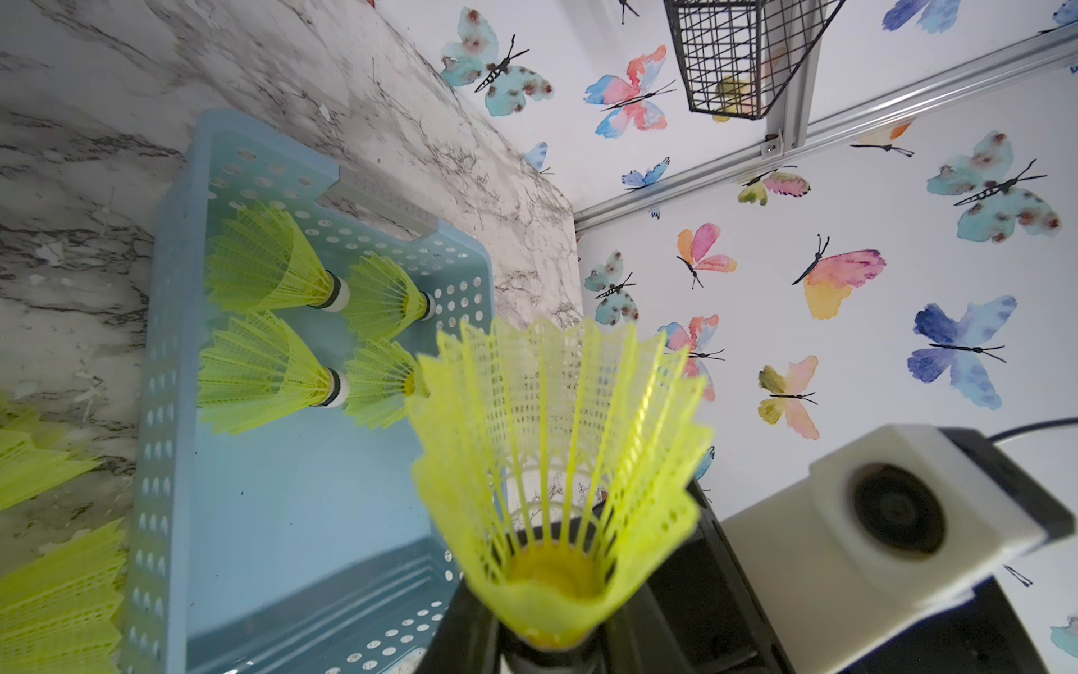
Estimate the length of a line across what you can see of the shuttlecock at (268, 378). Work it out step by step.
Actual size ≈ 6.0 cm
Endpoints: (251, 314), (279, 418)
Apparent size = √((279 − 251)² + (418 − 314)²) = 108 px
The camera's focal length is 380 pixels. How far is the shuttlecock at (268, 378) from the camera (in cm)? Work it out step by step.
Depth = focal length × actual size ÷ apparent size = 380 × 6.0 ÷ 108 = 21.1 cm
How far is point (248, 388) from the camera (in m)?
0.210
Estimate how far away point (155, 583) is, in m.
0.148
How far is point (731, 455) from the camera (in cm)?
65.1
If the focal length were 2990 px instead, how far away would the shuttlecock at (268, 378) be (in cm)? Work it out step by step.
Depth = focal length × actual size ÷ apparent size = 2990 × 6.0 ÷ 108 = 166.1 cm
